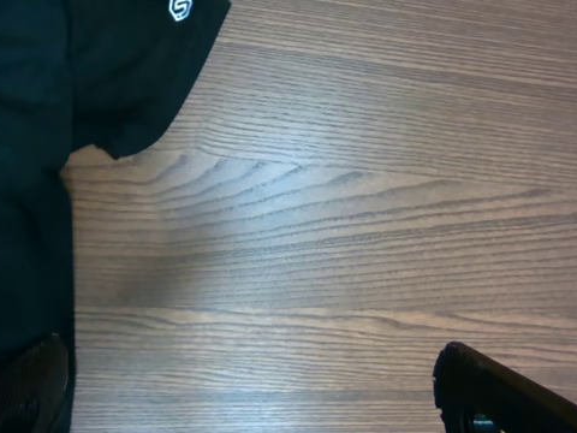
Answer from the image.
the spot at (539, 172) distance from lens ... 38.2cm
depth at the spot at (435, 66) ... 34.8cm
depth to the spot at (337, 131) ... 32.9cm
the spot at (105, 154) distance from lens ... 28.3cm
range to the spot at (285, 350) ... 33.2cm
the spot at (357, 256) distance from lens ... 34.2cm
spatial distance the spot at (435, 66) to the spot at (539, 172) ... 14.2cm
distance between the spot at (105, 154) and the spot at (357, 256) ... 22.1cm
